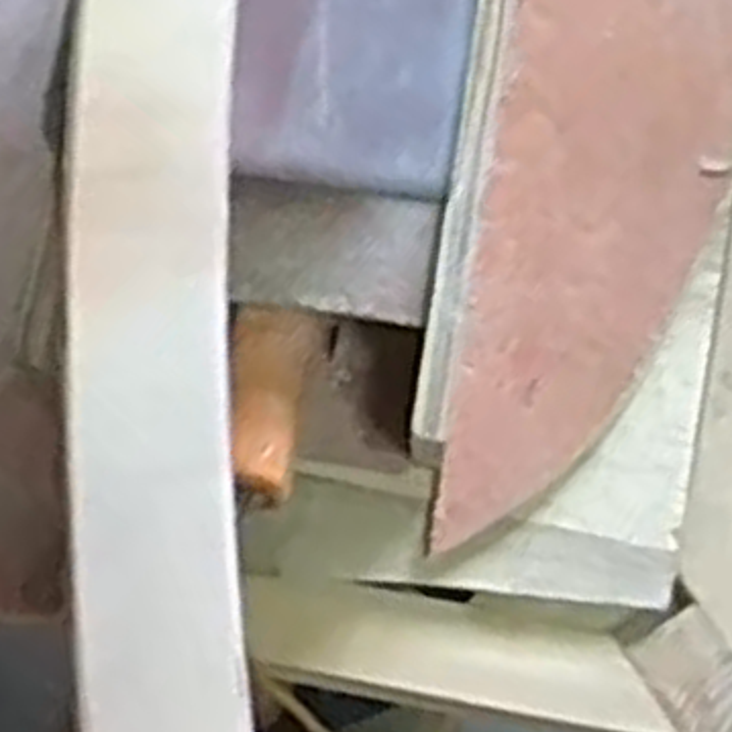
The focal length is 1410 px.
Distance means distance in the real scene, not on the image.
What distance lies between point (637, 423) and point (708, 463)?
3.8 cm

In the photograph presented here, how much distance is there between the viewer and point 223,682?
0.344 metres

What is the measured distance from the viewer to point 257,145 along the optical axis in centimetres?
37.3

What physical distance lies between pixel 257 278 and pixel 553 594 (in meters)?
0.184

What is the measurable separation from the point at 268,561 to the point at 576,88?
0.222 metres

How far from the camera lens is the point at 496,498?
539mm

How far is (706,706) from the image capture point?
543mm

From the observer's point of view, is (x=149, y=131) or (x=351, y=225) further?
(x=351, y=225)

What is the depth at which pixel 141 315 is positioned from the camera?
34.4 cm

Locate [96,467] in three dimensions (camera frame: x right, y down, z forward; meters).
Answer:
(-0.063, 0.023, 0.340)

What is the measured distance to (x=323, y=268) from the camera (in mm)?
458

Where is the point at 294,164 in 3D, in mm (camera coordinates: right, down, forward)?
(-19, -54, 374)

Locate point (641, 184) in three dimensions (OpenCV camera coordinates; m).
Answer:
(0.110, -0.072, 0.552)

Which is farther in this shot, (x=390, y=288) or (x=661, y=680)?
(x=661, y=680)

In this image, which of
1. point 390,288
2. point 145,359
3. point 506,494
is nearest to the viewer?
point 145,359

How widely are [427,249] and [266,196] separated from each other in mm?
56

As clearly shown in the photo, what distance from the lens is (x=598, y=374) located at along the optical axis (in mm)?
541

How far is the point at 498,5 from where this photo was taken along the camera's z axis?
0.454 metres

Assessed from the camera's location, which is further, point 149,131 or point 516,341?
point 516,341

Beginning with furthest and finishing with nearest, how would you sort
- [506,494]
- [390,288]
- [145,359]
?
[506,494]
[390,288]
[145,359]

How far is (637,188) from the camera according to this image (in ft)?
1.810

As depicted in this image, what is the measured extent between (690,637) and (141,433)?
0.943 feet

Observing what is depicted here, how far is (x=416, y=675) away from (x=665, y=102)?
0.247 m
